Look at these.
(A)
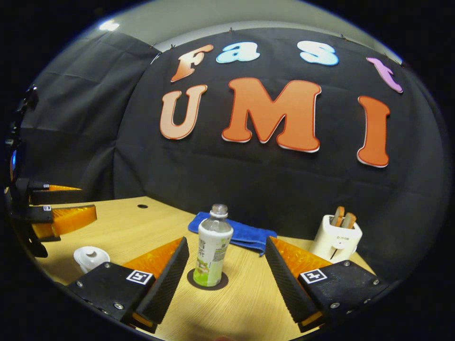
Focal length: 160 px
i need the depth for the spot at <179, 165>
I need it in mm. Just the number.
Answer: 631
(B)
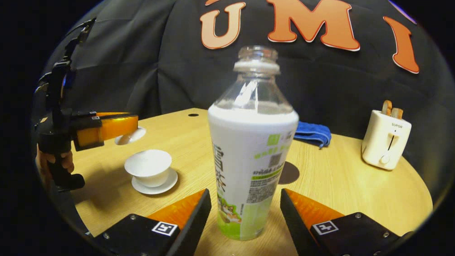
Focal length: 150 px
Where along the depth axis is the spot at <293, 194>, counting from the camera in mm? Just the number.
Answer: 119
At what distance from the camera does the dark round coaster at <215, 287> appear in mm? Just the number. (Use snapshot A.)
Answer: 229
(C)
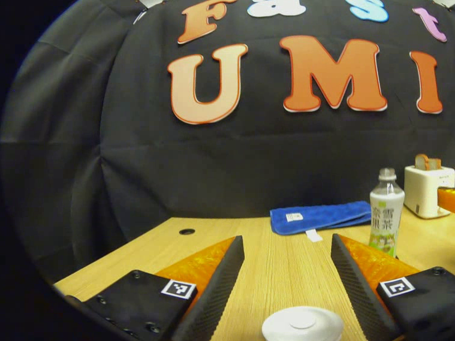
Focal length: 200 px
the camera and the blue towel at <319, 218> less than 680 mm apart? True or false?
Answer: True.
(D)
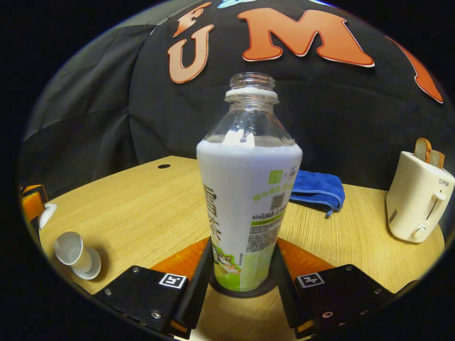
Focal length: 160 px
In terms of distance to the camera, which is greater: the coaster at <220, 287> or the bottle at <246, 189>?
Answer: coaster
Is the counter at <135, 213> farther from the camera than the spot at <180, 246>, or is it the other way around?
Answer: counter at <135, 213>
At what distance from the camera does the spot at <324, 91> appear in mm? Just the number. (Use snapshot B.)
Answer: 413
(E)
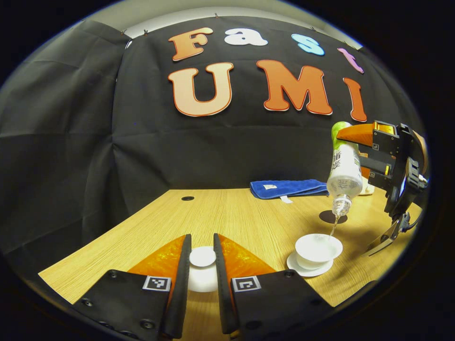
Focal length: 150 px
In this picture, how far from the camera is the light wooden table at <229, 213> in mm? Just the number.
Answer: 481
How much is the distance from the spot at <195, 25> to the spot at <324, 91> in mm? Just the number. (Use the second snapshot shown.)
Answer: 746
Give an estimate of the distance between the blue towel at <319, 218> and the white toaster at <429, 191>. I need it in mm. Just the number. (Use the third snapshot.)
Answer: 351
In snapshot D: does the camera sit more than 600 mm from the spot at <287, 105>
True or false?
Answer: False.
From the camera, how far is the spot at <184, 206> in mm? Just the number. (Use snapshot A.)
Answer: 642
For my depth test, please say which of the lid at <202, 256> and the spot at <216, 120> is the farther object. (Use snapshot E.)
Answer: spot at <216, 120>
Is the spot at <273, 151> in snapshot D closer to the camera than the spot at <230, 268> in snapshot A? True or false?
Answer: True.
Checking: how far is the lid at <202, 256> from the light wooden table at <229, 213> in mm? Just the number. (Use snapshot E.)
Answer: 391
